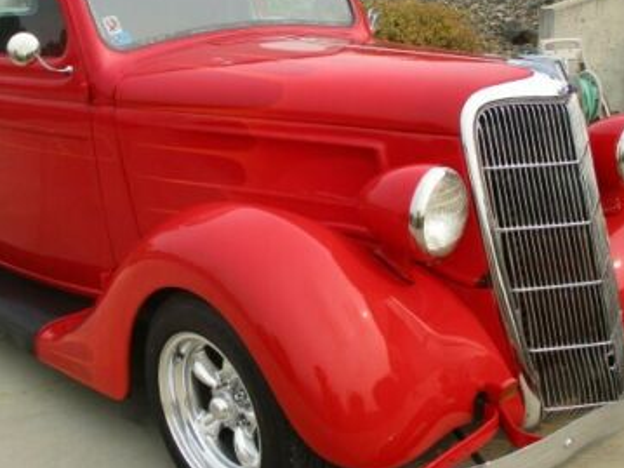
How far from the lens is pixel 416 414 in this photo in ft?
7.64

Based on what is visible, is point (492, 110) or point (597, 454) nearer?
point (492, 110)

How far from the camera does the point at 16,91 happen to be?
3.52 meters

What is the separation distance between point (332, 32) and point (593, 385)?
1.74 meters

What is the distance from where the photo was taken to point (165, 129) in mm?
3042

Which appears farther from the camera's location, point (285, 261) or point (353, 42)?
point (353, 42)

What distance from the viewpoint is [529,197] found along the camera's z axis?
260 centimetres

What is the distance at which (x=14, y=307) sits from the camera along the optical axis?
11.5 ft

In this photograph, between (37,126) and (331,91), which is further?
(37,126)

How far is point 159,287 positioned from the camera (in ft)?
8.64

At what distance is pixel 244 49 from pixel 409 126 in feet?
3.03

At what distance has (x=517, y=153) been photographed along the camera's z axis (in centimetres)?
257

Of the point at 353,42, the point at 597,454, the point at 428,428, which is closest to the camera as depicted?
the point at 428,428

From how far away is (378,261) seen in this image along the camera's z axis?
254 cm

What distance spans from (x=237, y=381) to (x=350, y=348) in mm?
487

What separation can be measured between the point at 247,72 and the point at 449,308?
3.24ft

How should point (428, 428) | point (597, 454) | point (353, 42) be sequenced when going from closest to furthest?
point (428, 428) < point (597, 454) < point (353, 42)

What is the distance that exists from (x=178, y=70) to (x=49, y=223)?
94 centimetres

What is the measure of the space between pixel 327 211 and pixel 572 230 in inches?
27.0

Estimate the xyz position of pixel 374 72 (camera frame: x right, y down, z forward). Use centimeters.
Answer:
(18, -48, 277)

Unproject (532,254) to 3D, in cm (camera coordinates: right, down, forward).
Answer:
(60, 6, 262)

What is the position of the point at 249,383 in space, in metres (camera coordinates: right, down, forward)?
(-0.17, 0.40, 2.47)

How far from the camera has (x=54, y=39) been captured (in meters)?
3.40
